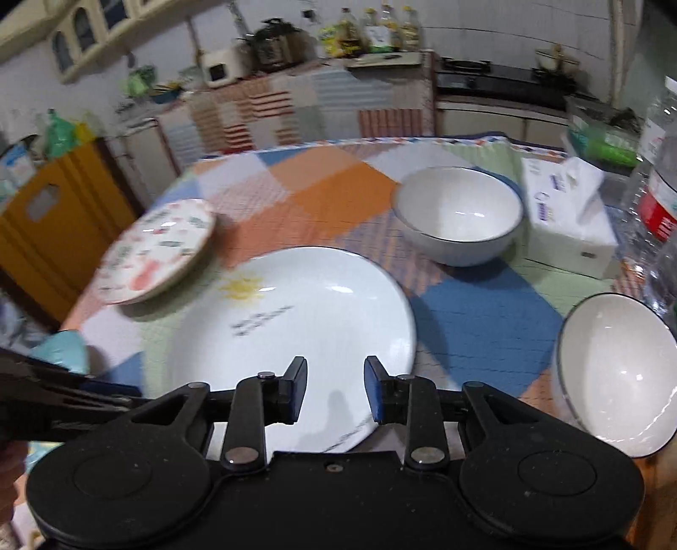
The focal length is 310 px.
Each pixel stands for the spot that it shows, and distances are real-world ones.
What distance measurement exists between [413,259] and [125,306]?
1.172 ft

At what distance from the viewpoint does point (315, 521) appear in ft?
0.137

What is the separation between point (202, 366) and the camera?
23.6 cm

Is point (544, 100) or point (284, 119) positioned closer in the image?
point (544, 100)

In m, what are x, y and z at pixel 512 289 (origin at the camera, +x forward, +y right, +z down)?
(0.252, 0.160, -0.004)

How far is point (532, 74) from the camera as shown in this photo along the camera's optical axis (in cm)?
93.0

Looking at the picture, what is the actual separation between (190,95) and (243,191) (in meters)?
1.363

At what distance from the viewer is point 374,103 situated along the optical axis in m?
1.048

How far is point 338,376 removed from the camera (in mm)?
215

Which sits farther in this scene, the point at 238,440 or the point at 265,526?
the point at 238,440

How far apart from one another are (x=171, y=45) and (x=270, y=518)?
2.227 metres

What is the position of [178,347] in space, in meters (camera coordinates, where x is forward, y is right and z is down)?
(0.239, -0.130, 0.045)

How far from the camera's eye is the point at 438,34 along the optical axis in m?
1.033

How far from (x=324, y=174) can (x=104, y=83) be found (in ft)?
8.062

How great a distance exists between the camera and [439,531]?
0.124 feet

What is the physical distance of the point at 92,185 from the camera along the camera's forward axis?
527 millimetres

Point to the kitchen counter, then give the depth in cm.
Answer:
[322, 97], 108.0 cm

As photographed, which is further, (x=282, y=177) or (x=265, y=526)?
(x=282, y=177)
